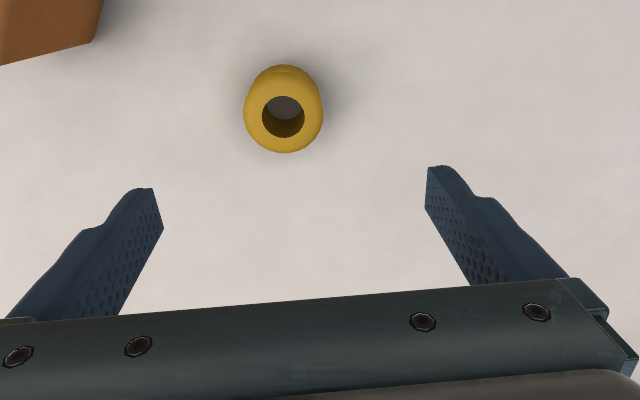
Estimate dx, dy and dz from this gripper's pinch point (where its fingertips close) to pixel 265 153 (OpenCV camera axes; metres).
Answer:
(-0.044, -0.046, 0.235)

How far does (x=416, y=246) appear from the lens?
46.5 cm

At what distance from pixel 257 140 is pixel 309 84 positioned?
0.213 ft

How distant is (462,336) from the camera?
0.067m

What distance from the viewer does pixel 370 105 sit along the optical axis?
38.2 cm

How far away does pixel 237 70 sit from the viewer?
0.359 m

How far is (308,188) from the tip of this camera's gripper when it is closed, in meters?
0.257

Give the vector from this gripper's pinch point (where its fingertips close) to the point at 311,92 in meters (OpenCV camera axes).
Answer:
(0.004, -0.087, 0.158)

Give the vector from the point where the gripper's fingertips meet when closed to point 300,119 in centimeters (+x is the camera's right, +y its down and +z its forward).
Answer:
(-0.7, -7.3, 19.4)

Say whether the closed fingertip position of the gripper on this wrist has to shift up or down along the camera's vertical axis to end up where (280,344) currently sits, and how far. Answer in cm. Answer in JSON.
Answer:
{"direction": "down", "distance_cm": 2.6}

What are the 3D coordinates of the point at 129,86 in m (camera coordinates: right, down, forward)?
(-0.175, -0.104, 0.360)

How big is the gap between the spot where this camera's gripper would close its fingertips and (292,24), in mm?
237

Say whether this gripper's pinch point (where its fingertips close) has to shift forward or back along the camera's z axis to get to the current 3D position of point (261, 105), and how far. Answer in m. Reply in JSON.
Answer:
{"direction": "forward", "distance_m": 0.158}

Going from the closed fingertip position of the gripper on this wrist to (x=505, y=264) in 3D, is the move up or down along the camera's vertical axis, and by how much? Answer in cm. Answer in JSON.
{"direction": "down", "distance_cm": 1.8}

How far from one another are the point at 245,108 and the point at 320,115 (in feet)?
0.206

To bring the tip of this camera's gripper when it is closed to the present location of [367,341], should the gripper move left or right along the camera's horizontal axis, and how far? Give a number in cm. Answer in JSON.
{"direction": "right", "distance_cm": 1.9}

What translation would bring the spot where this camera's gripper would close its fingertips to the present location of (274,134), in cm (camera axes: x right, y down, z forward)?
(-2.8, -5.5, 17.3)

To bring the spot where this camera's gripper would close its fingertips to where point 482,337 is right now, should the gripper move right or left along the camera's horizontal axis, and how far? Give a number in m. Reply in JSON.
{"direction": "right", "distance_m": 0.039}

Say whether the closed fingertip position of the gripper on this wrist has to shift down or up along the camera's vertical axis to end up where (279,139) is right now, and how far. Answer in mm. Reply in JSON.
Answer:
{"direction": "up", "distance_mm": 51}

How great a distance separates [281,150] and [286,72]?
0.065 metres
